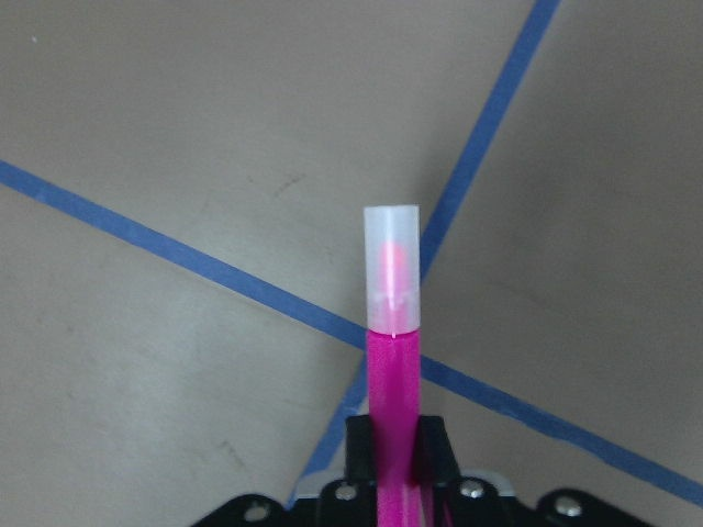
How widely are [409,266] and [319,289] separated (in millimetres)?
101

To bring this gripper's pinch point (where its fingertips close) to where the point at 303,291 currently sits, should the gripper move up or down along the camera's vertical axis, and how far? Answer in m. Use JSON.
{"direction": "up", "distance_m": 0.045}

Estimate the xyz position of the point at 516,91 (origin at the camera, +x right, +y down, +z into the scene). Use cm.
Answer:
(7.4, -7.9, 23.5)

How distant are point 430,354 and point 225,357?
99mm

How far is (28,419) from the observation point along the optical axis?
0.246 m

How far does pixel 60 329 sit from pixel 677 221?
0.980 ft

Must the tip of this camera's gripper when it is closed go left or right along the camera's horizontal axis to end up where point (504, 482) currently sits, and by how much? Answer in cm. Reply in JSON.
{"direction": "right", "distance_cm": 2.2}

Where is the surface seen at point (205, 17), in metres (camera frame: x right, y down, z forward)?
(-0.069, -0.113, 0.233)

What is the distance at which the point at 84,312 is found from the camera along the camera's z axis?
0.796 ft

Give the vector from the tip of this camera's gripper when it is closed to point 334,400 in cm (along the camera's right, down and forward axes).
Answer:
(-2.2, 0.9, 8.8)

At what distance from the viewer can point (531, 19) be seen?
232 mm

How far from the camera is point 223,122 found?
0.779 ft

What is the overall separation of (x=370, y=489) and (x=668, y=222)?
0.202 m

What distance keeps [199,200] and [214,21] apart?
0.270 feet

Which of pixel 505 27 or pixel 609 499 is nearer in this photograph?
pixel 505 27

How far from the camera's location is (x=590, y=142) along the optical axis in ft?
0.779

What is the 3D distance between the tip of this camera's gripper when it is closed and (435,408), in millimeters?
92

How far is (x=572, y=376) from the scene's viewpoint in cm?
24.8

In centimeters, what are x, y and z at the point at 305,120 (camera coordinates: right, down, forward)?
(-2.4, -6.7, 23.8)

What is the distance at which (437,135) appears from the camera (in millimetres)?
238

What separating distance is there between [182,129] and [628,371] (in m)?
0.244

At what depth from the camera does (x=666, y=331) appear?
247 millimetres

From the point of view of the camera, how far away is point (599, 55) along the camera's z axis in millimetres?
234
